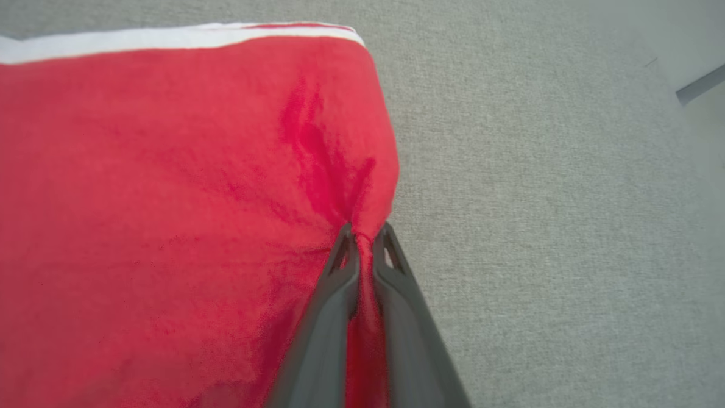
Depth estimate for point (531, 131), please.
20.4 cm
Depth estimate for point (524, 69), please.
22.3 cm
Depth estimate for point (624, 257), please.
19.4 cm
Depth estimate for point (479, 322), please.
15.4 cm
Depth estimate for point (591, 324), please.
17.4 cm
